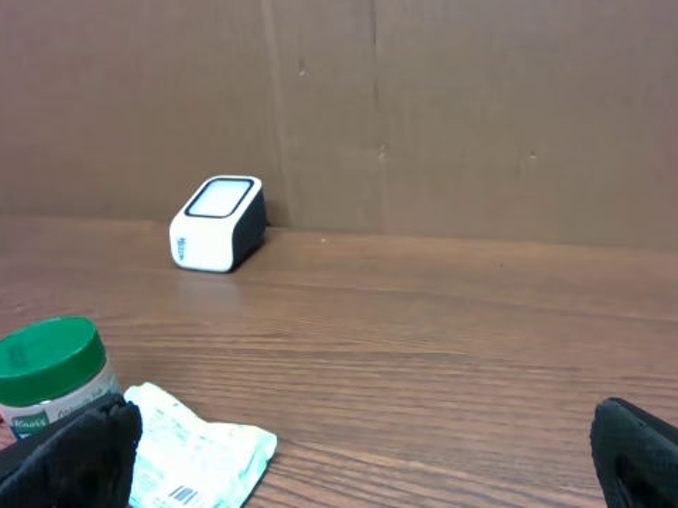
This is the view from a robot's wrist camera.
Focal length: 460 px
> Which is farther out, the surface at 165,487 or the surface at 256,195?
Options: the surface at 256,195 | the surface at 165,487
the surface at 256,195
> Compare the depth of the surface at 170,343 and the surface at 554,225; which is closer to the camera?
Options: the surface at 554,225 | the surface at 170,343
the surface at 170,343
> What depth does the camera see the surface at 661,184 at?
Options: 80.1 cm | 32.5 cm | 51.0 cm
51.0 cm
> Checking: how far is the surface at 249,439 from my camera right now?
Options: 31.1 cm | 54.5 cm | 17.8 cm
31.1 cm
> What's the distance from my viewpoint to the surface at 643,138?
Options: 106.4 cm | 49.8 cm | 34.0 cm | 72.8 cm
49.8 cm
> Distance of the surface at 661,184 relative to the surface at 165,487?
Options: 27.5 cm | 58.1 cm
58.1 cm
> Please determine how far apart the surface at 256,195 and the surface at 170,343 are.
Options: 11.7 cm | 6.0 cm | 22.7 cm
22.7 cm
